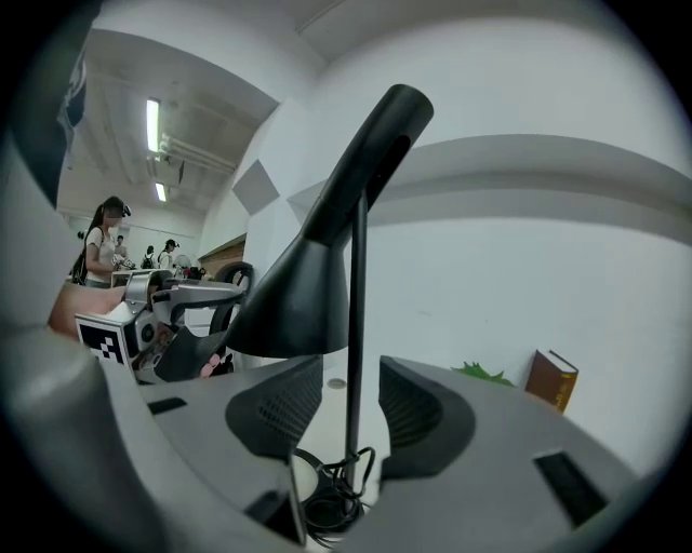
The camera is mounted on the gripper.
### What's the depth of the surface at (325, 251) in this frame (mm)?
Roughly 128 millimeters from the viewpoint.

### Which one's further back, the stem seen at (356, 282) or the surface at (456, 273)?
The surface at (456, 273) is further.

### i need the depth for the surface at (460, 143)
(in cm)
29.2 centimeters or so.

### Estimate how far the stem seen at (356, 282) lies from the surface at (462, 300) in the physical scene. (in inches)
roughly 16.1 inches

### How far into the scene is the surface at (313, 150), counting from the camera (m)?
0.617 meters, roughly.

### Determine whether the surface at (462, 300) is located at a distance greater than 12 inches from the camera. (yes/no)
Yes

